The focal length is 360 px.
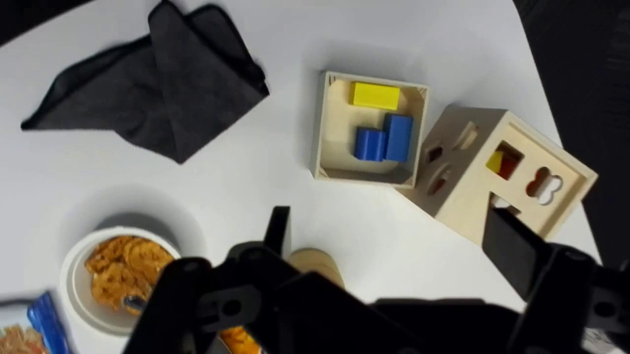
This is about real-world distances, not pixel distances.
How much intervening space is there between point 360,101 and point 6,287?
550 mm

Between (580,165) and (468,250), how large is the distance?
0.215 metres

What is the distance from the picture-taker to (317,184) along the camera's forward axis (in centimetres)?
52.1

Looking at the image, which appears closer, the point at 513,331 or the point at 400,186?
the point at 513,331

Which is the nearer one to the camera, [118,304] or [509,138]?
[509,138]

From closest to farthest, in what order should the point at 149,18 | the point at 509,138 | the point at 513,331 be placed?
the point at 513,331 → the point at 509,138 → the point at 149,18

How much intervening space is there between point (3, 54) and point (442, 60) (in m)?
0.559

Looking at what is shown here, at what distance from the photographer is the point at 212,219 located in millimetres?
515

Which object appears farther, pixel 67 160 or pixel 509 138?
pixel 67 160

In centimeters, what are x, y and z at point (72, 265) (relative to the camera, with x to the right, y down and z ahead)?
(-31.1, 11.1, 45.9)

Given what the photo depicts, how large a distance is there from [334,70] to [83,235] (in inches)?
16.26

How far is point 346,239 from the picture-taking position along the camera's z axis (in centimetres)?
54.2

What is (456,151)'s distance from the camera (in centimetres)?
42.3

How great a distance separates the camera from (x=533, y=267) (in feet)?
0.405

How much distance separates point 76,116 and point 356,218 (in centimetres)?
39.2

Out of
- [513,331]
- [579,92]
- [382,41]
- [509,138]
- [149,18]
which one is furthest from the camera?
[579,92]

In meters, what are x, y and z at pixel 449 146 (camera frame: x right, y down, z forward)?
(0.161, -0.039, 0.443)

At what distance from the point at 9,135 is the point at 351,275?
1.632ft

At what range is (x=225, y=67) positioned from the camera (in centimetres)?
45.2

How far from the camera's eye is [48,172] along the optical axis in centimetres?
47.6

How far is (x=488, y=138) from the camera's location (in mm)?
381

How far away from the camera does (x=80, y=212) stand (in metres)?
0.492

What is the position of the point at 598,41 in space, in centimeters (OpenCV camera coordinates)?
(105.1, -51.5, 135.4)
